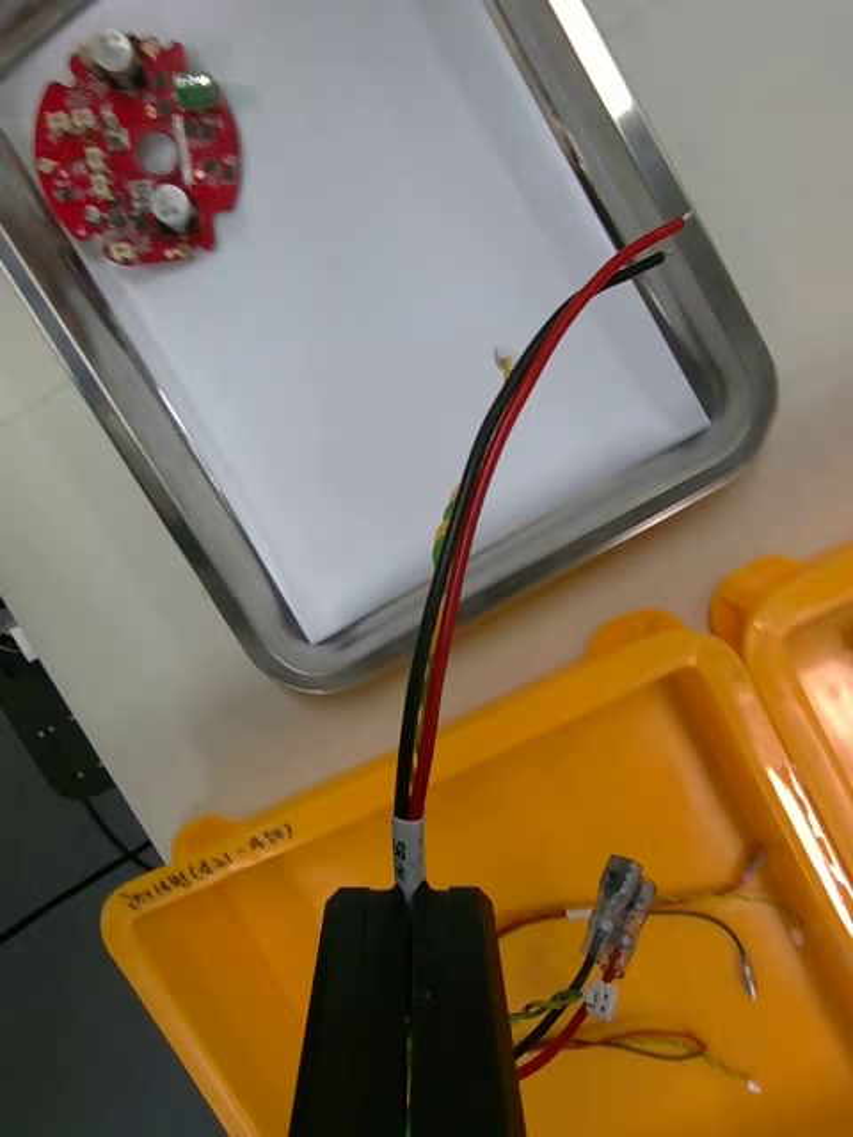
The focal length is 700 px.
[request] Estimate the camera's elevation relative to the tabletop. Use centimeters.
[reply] About 33.3 cm
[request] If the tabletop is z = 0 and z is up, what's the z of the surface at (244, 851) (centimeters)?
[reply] About 6.9 cm
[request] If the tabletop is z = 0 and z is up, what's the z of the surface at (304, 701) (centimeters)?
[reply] About 0.0 cm
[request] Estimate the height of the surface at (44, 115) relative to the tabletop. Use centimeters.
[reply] About 2.0 cm
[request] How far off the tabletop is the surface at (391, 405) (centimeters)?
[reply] About 0.0 cm
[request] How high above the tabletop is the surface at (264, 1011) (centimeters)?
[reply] About 2.2 cm
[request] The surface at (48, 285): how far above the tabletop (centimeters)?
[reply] About 3.0 cm
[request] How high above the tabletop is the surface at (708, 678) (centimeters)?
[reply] About 6.6 cm
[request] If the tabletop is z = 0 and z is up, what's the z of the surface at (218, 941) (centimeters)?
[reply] About 2.5 cm
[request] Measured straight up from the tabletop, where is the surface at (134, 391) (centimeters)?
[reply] About 1.8 cm
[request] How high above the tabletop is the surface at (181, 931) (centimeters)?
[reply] About 4.3 cm
